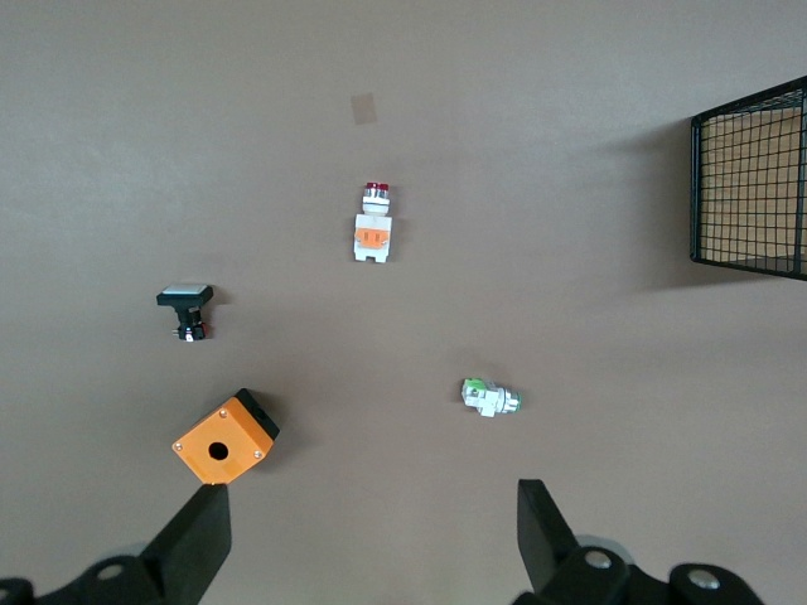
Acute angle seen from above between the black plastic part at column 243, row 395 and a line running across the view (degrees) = 49
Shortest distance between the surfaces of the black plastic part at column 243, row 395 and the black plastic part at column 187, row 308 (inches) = 3
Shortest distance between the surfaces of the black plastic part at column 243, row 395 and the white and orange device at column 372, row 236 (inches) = 8
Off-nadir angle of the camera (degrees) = 10
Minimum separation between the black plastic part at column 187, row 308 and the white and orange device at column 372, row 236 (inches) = 7
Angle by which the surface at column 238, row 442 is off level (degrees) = 3
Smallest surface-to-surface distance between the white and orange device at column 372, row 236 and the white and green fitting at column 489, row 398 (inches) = 6
